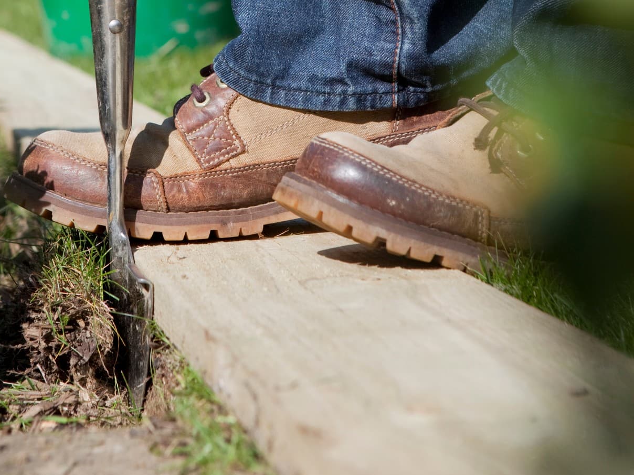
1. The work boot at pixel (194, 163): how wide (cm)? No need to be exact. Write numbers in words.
ten centimetres
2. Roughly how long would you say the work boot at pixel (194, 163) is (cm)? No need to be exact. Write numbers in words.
twenty-six centimetres
